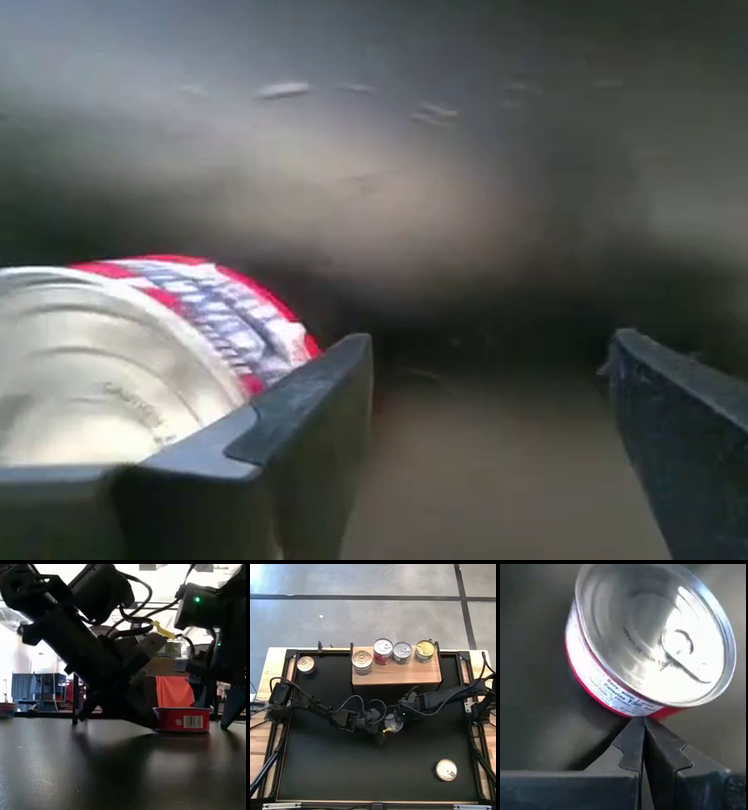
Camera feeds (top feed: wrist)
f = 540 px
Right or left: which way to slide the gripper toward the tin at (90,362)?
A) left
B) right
A)
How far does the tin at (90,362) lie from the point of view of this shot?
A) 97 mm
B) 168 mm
A)
